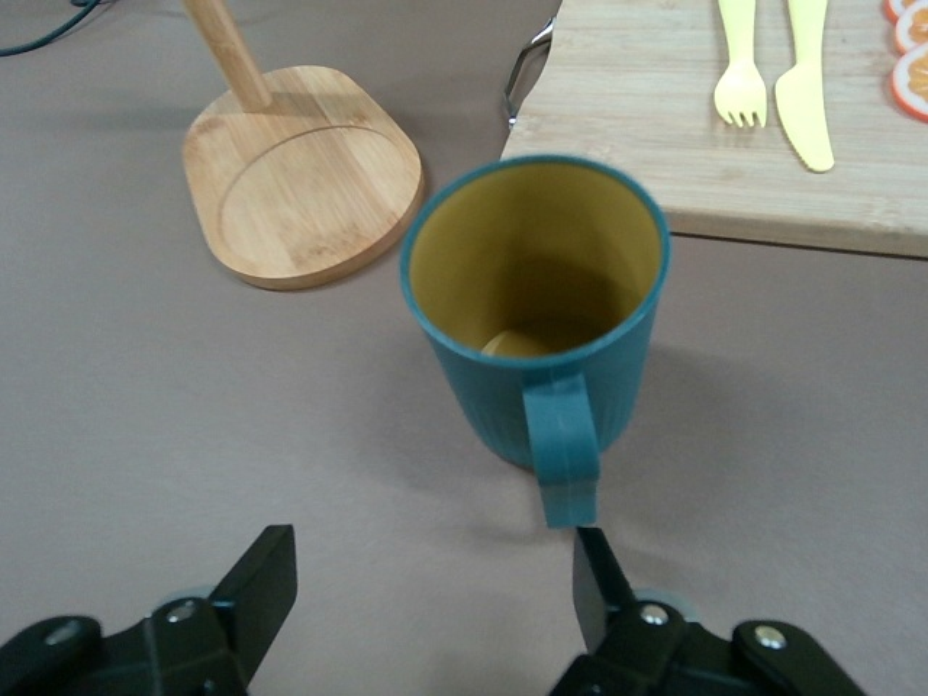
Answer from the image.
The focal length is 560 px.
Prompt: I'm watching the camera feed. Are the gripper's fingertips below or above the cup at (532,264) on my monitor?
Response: below

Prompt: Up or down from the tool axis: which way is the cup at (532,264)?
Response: up

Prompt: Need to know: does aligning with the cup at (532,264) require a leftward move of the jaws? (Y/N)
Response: N

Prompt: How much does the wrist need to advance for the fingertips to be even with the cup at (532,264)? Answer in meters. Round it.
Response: 0.07 meters

